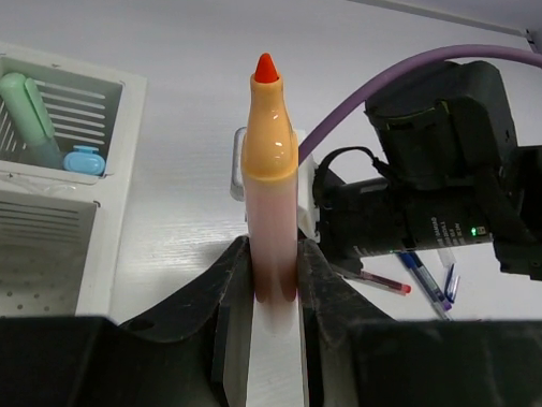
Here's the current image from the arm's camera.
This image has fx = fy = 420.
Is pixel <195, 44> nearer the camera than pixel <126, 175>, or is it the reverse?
Pixel <126, 175>.
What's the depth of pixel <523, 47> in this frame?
About 31.1 inches.
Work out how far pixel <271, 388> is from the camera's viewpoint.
About 14.5 inches.
